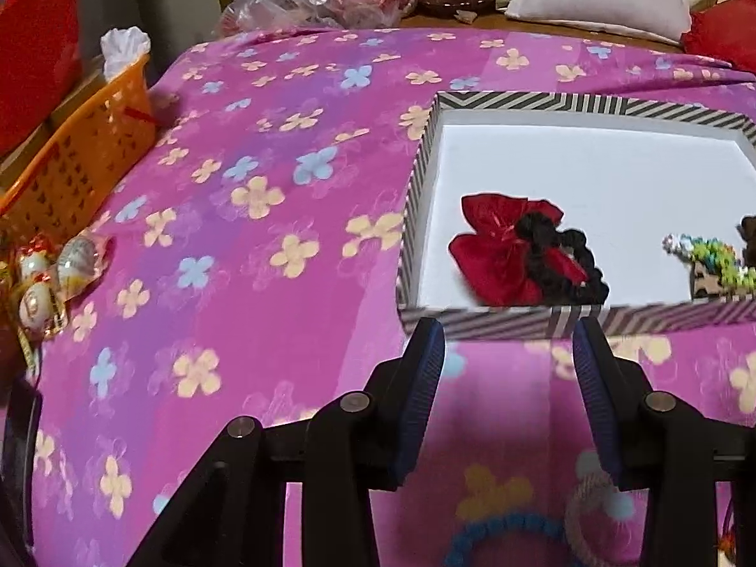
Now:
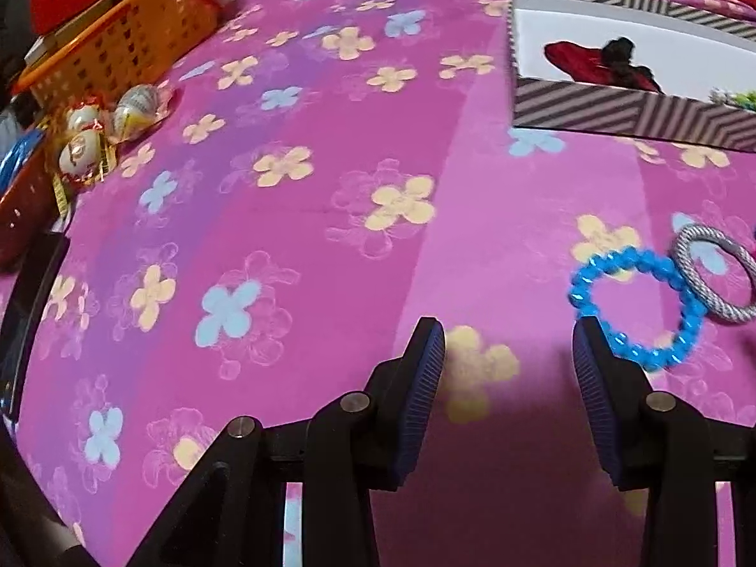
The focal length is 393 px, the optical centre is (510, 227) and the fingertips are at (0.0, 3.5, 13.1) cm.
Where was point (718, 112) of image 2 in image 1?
[655, 311]
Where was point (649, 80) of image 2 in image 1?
[580, 256]
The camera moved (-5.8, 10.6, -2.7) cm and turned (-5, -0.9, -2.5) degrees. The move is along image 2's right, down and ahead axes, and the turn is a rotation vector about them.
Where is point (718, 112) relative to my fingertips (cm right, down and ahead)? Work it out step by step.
Same point in image 1: (655, 311)
Lens distortion: too large to triangulate
Estimated depth ≈ 22.5 cm
Right of the camera ≈ 13.7 cm
Down from the camera ≈ -7.5 cm
Offset = (right, down, depth) − fingertips = (13.7, -7.5, 22.5) − (0.0, 3.5, 13.1) = (13.7, -11.0, 9.4) cm
Between the fingers? no
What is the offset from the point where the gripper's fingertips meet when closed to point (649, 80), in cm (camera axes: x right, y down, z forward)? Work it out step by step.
Same point in image 1: (580, 256)
Lens distortion: too large to triangulate
Estimated depth ≈ 27.1 cm
Right of the camera ≈ 10.6 cm
Down from the camera ≈ -11.2 cm
Offset = (right, down, depth) − fingertips = (10.6, -11.2, 27.1) − (0.0, 3.5, 13.1) = (10.6, -14.7, 14.0) cm
Between the fingers? no
